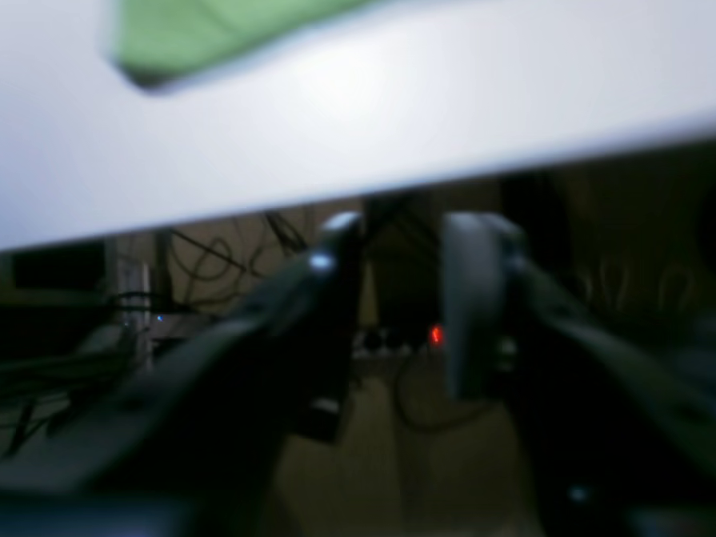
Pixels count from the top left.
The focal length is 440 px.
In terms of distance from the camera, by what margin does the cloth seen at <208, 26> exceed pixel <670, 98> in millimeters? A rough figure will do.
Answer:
56
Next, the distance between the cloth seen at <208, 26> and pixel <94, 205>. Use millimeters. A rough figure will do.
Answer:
102
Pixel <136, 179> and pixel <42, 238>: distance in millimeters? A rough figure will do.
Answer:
57
